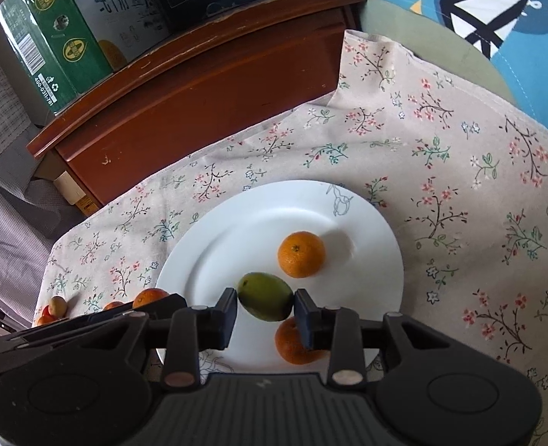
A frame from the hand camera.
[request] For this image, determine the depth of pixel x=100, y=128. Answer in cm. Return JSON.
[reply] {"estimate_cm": 31.1}
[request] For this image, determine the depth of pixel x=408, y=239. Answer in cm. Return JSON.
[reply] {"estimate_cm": 20.6}
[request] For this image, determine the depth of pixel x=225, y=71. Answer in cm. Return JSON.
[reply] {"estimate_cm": 30.8}
